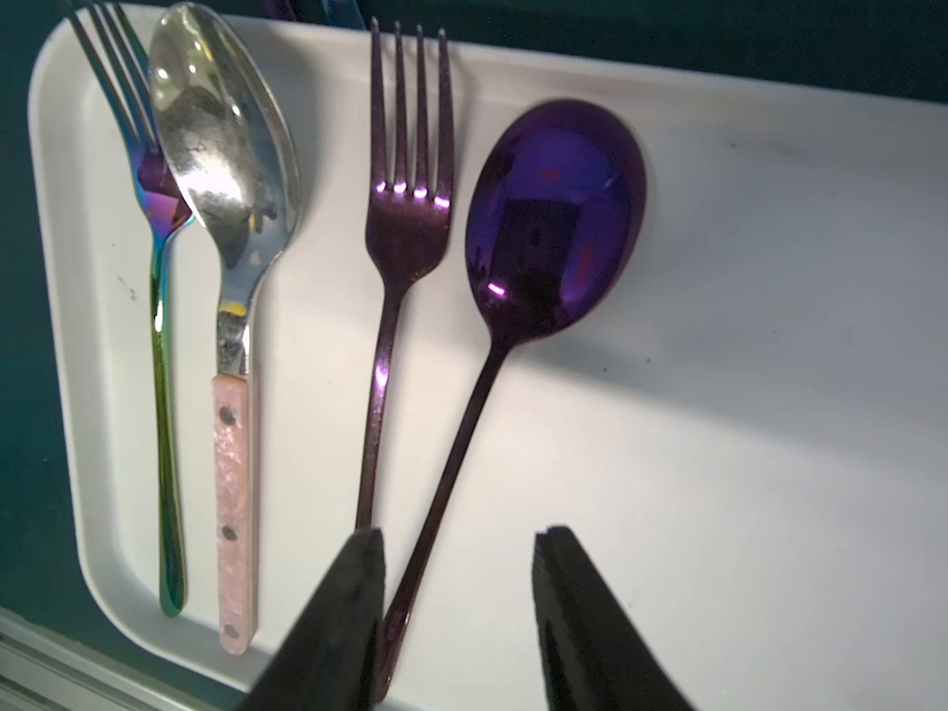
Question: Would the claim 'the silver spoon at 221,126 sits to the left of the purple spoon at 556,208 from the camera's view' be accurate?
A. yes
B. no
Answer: A. yes

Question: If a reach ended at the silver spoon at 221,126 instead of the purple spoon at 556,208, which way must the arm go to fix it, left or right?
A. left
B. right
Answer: B. right

